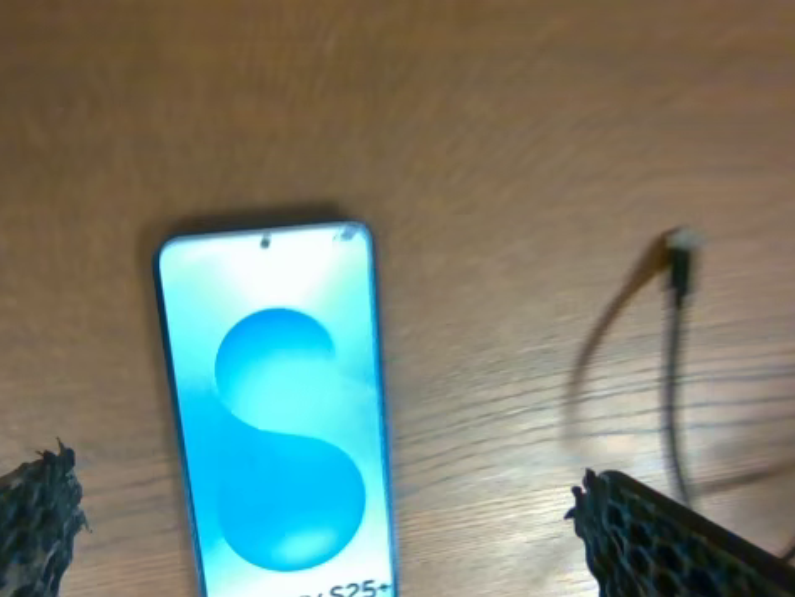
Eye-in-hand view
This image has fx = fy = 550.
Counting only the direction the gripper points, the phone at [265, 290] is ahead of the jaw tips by 99 millimeters.
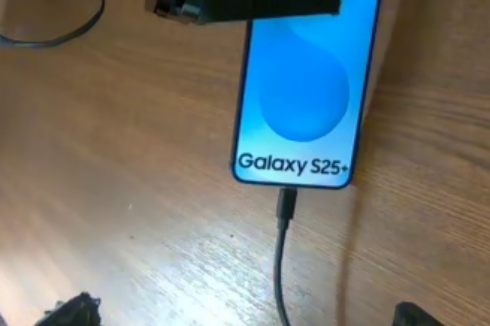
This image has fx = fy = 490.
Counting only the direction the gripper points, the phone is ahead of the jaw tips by 191 millimeters.
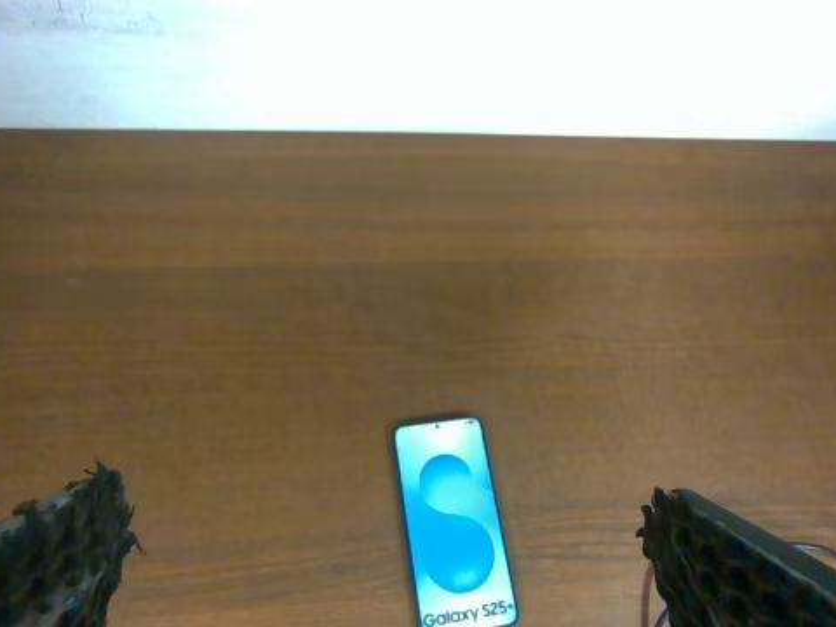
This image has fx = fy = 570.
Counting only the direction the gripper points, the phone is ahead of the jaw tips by 257 millimeters.
